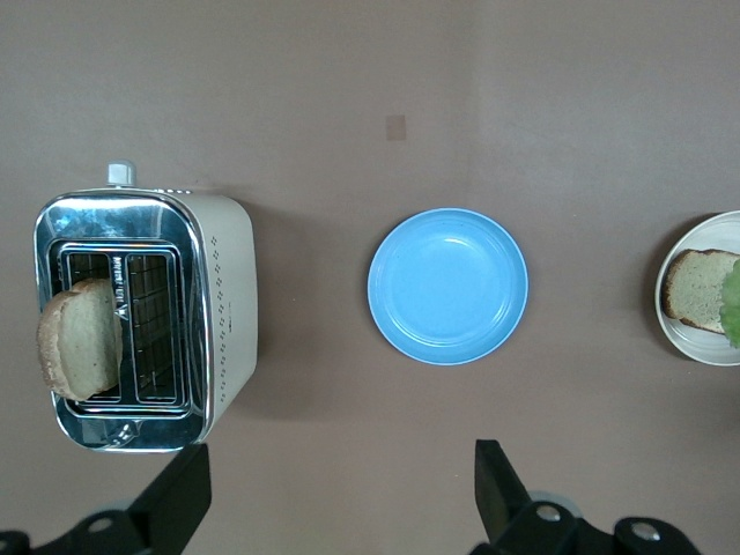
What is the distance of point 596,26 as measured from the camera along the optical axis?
0.523 m

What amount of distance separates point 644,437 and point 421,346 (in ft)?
1.117

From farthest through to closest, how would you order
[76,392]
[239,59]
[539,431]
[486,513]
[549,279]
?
[539,431], [549,279], [239,59], [76,392], [486,513]

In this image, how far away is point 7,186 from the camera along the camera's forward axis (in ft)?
1.835

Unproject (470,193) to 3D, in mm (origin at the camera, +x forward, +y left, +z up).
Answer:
(558, -120, 111)

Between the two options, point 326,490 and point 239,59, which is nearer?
point 239,59

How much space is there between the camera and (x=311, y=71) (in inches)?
21.03

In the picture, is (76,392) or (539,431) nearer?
(76,392)

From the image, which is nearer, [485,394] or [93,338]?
[93,338]

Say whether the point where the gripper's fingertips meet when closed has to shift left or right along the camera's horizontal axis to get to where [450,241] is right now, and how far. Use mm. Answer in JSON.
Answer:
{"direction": "right", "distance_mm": 107}

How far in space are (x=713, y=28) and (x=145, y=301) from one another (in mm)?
698

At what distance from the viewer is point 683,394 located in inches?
23.69

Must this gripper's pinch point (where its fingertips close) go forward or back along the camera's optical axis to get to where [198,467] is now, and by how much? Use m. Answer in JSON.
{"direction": "back", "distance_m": 0.024}

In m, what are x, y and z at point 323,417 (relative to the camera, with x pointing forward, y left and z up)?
(0.613, 0.069, -0.185)

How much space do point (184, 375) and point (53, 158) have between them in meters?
0.357

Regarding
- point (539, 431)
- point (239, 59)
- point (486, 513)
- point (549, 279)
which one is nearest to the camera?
point (486, 513)

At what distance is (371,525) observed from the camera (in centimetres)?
64.1

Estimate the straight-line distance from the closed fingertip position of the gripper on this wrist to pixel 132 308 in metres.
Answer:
0.320

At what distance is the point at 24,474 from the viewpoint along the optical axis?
629mm

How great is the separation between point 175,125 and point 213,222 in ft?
0.650

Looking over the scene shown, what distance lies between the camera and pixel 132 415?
1.369 ft

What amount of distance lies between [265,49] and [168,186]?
0.206m

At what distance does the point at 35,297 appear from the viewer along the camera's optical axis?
585 millimetres

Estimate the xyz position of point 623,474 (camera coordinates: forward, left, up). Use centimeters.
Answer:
(62.4, -35.1, -27.0)

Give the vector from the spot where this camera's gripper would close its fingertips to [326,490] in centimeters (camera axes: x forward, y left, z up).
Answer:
(46.8, 5.6, -23.3)

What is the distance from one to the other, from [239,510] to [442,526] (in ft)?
0.957

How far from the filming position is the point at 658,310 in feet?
1.844
